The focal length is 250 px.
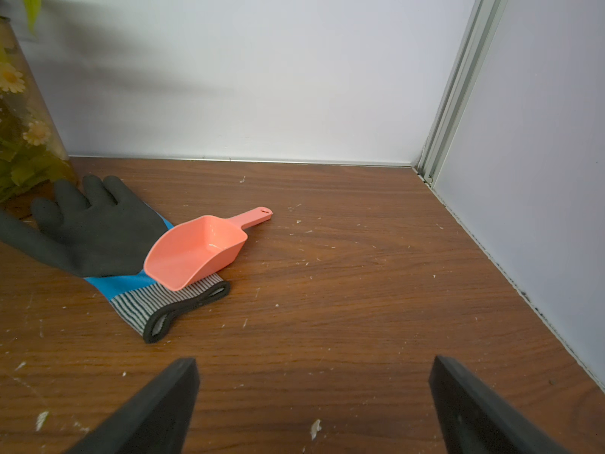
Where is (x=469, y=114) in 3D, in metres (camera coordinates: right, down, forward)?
(0.280, -0.177, 0.428)

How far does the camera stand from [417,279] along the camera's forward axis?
278mm

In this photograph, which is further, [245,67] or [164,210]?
[245,67]

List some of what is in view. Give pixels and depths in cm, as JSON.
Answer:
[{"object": "coral scoop", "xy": [197, 252], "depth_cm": 25.2}, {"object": "black glove", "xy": [87, 232], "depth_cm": 26.7}]

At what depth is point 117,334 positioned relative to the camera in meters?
0.20

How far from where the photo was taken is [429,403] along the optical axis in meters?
0.18

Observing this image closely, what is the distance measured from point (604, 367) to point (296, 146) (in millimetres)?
464

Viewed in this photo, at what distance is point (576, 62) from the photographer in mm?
273

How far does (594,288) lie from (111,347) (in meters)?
0.45

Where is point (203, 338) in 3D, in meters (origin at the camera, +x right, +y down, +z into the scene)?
(-0.080, 0.085, 0.206)

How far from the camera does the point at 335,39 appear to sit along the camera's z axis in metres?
0.38

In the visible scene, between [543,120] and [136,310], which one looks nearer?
[136,310]

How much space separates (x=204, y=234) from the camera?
0.859ft

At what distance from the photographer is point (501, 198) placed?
14.28 inches

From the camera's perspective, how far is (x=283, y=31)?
367mm

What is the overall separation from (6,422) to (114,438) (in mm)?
180

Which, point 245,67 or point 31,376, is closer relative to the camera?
point 31,376

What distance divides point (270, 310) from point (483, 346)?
18.9 cm
